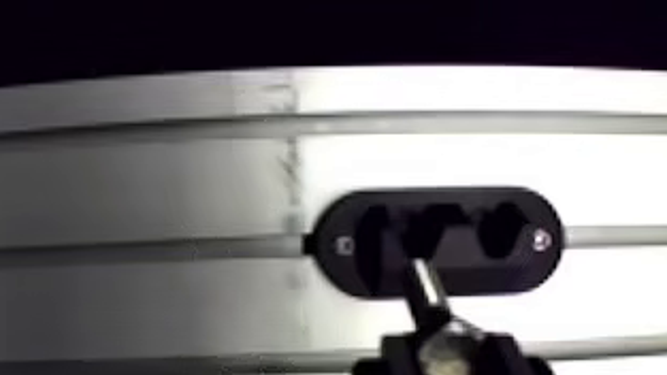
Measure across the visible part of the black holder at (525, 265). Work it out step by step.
Actual size ≈ 10.8 cm
Edges: (303, 243), (563, 243)
Size in the image = 563 - 303 = 260 px
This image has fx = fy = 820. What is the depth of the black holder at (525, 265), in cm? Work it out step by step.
Distance = focal length × actual size / size in the image = 820 × 10.8 / 260 = 34.1 cm
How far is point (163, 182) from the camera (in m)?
0.334
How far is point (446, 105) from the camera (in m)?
0.331
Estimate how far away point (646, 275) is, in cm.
34.3
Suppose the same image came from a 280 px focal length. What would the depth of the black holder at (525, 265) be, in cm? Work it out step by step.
Distance = focal length × actual size / size in the image = 280 × 10.8 / 260 = 11.6 cm
